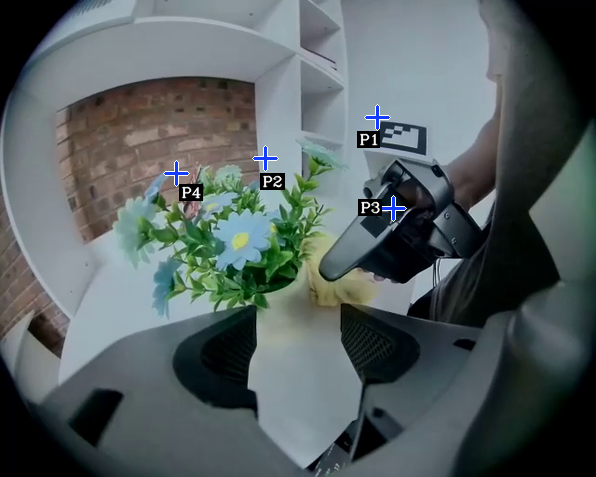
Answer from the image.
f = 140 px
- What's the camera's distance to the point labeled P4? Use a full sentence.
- From the lens, the point labeled P4 is about 15.2 in away.
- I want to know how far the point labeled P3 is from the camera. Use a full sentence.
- In this image, the depth of the point labeled P3 is roughly 4.2 in.
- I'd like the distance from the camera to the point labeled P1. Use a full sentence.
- The distance between the lens and the point labeled P1 is 15.7 in.
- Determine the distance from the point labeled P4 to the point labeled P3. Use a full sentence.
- Going straight from the point labeled P4 to the point labeled P3 covers 24.5 in.
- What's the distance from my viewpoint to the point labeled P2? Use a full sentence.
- The point labeled P2 has a depth from the camera of 19.3 in.
